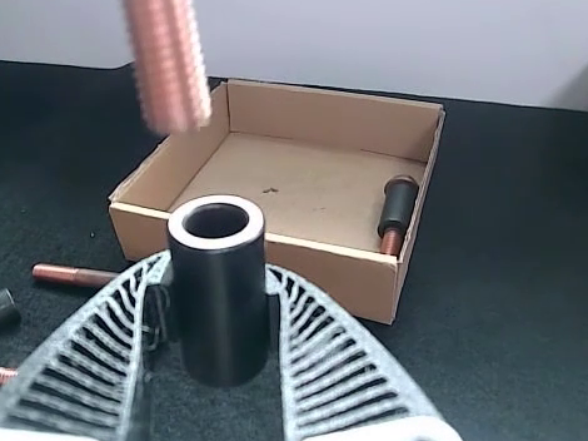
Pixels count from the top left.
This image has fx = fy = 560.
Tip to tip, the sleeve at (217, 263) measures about 4.2 centimeters.
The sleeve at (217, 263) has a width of 2.0 centimeters.
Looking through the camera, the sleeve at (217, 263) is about 11.0 centimeters away.
